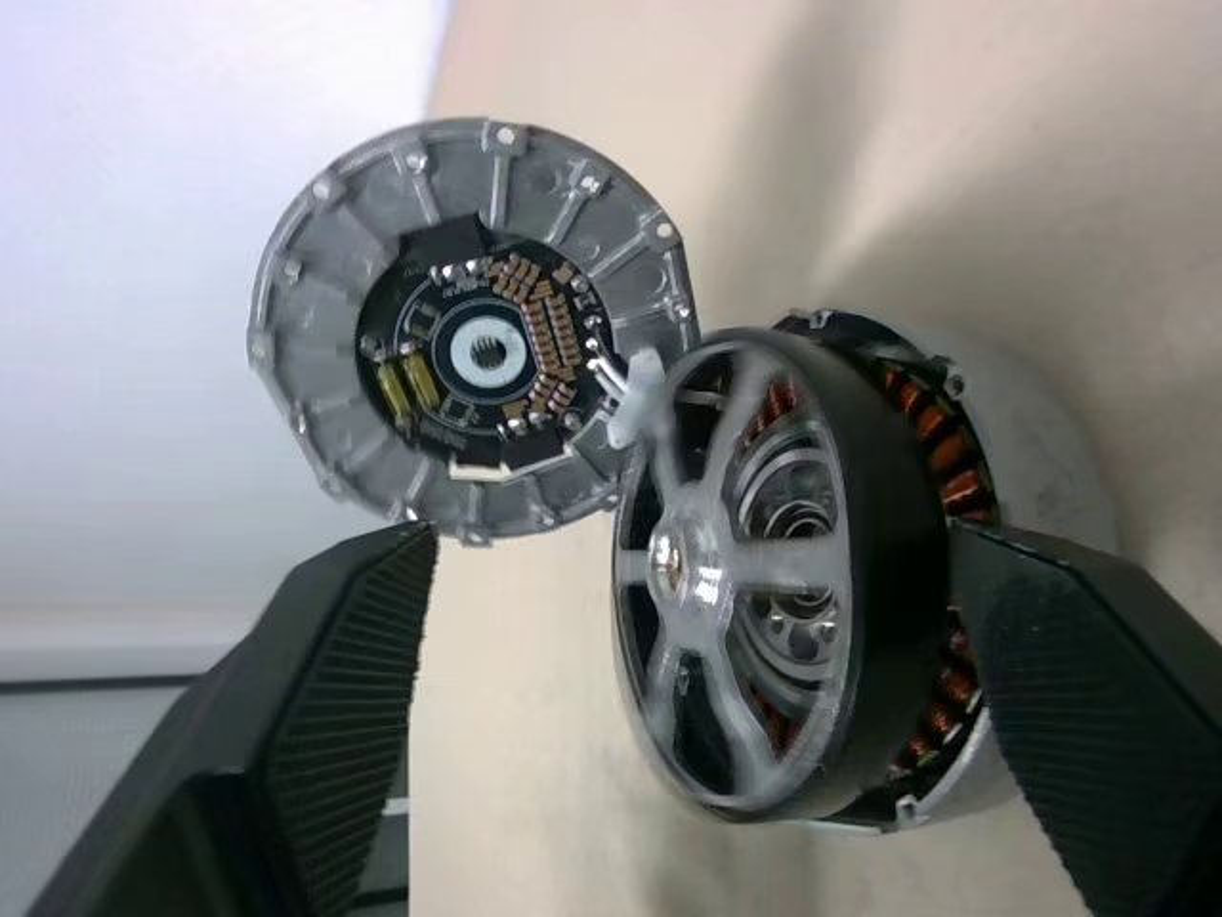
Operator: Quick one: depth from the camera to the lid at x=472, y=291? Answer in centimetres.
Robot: 15.7 cm.
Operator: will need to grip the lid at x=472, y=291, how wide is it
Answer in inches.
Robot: Best guess: 3.2 in.
